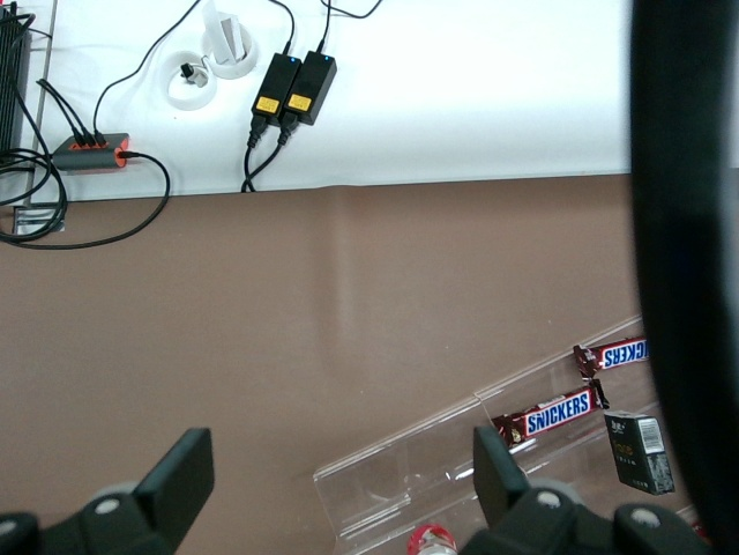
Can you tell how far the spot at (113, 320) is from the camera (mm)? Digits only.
607
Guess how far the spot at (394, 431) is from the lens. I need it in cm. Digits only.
56.3
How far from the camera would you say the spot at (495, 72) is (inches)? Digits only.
27.7
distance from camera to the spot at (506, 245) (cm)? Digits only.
64.2
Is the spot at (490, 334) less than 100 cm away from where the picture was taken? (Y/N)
Y
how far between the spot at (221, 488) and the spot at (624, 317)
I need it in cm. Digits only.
54.6
